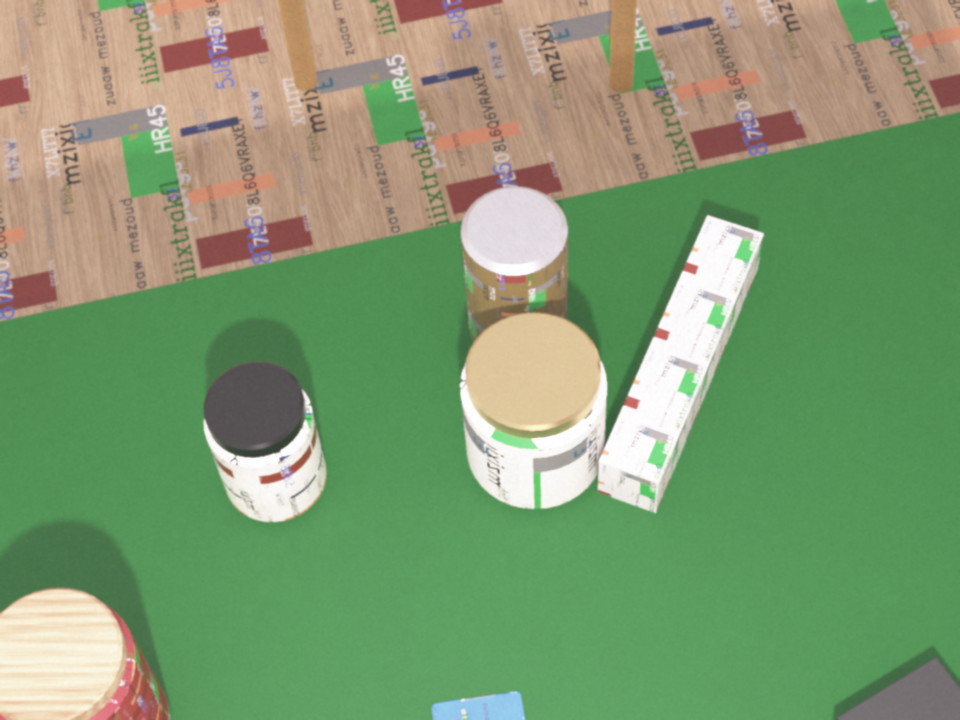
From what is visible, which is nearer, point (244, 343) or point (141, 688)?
point (141, 688)

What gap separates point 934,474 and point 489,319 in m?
0.301

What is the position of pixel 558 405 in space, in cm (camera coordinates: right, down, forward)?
(4.6, 2.7, 106.2)

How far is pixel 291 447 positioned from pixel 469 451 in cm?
12.0

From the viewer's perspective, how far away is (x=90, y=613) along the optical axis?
0.981 metres

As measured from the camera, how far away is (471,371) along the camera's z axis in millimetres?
1076

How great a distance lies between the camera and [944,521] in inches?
44.56

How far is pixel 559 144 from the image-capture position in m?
2.110

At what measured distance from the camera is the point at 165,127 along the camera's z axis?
2.146 metres

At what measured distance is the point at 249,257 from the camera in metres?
2.047

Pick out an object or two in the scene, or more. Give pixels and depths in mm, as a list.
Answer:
- box (679, 365): 1144 mm
- jar (264, 441): 1064 mm

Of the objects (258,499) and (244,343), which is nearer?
(258,499)

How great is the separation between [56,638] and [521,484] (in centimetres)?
30.0

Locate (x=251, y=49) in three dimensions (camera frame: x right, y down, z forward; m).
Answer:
(-0.280, -0.380, 2.202)

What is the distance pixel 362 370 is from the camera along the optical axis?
1.204 meters

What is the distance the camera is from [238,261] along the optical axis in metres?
2.045

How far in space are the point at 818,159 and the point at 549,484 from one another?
1.107ft

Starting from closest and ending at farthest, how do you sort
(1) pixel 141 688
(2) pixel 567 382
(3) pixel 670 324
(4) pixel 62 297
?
1. (1) pixel 141 688
2. (2) pixel 567 382
3. (3) pixel 670 324
4. (4) pixel 62 297
